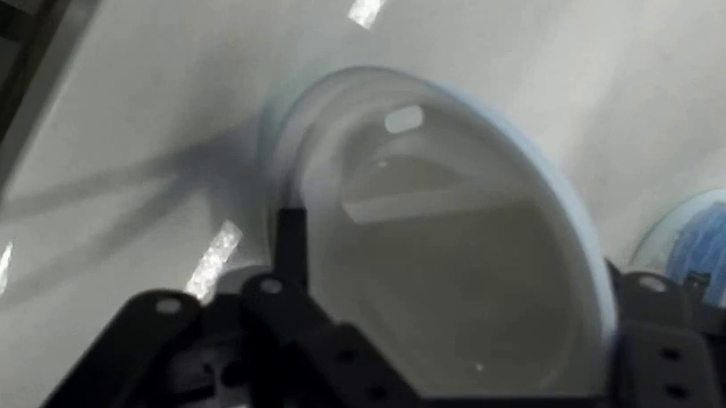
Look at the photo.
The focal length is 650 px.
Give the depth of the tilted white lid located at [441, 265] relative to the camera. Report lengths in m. I'd say 0.162 metres.
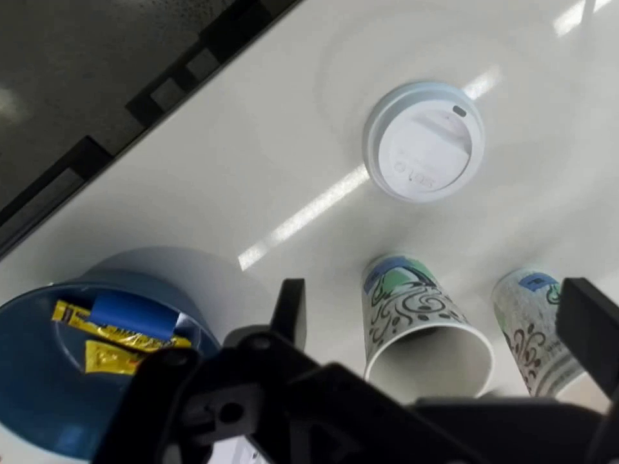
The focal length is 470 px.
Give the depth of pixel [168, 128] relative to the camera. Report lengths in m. I'd say 0.340 metres.
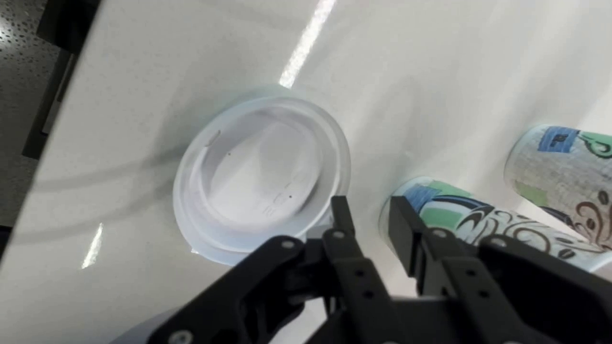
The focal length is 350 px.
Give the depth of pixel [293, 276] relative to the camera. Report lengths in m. I'd say 0.116 metres.
